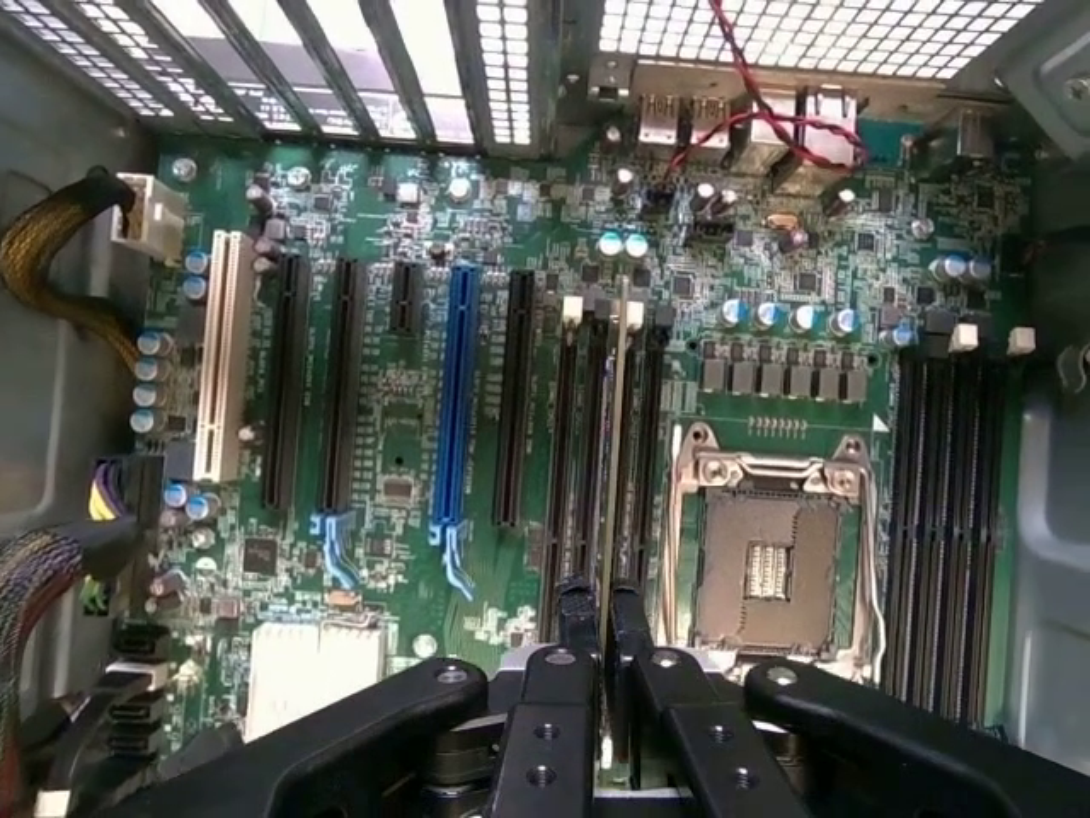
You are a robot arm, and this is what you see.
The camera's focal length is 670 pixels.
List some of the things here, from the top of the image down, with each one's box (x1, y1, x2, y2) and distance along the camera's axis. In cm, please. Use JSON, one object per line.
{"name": "green computer motherboard", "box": [140, 121, 1029, 741], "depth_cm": 23.5}
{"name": "black yellow cable bundle", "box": [0, 167, 138, 368], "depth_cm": 17.1}
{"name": "white PCI slot", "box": [192, 230, 255, 482], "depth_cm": 22.5}
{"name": "black PCIe slot", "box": [262, 256, 312, 511], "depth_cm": 23.2}
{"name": "black PCIe slot", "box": [318, 259, 366, 513], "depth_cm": 23.1}
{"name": "black RAM slot", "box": [390, 261, 424, 336], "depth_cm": 23.2}
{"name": "blue PCIe slot", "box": [431, 264, 480, 598], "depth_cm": 23.1}
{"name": "black PCIe slot", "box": [492, 269, 535, 527], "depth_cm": 23.6}
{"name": "black PCIe slot", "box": [572, 317, 610, 576], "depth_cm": 23.7}
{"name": "black PCIe slot", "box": [632, 325, 669, 588], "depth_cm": 22.8}
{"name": "black PCIe slot", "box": [538, 329, 579, 641], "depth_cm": 23.8}
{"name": "black PCIe slot", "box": [611, 337, 639, 576], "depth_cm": 23.7}
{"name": "black PCIe slot", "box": [882, 354, 926, 699], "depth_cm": 23.8}
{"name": "black PCIe slot", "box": [909, 360, 952, 709], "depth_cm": 23.8}
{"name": "black PCIe slot", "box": [937, 361, 981, 721], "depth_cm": 23.8}
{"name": "black PCIe slot", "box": [962, 363, 1008, 724], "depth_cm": 23.9}
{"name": "black yellow cable bundle", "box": [0, 516, 141, 818], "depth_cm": 16.2}

